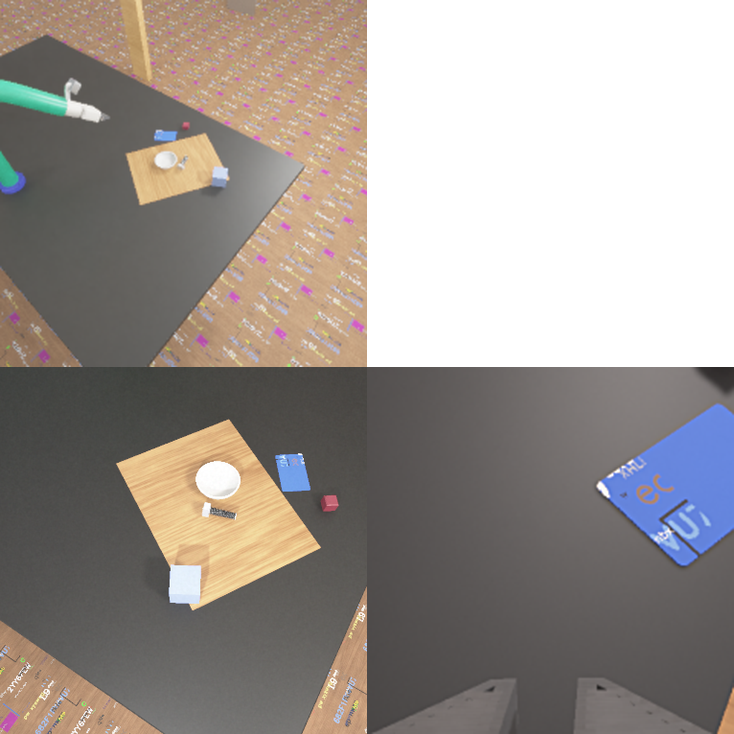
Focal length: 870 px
Where along the depth axis is the card @ 698,483, counting from the camera?
1) 248 millimetres 2) 388 millimetres
-> 2)
The point at 678,394 or the point at 402,543: which one is nearer the camera?
1) the point at 678,394 2) the point at 402,543
-> 2)
am i right that the point at 579,521 is further from camera than the point at 403,688
1) Yes 2) No
-> 1)
Estimate, in the real 3D scene, the distance from the card @ 698,483 to the point at 678,394.
1) 55 millimetres 2) 34 millimetres
-> 1)
what depth is the point at 557,637 at
1) 154 millimetres 2) 735 millimetres 3) 336 millimetres
-> 3)
Tell me the distance from the viewpoint to the point at 465,634.
1) 332 millimetres 2) 497 millimetres 3) 222 millimetres
-> 1)
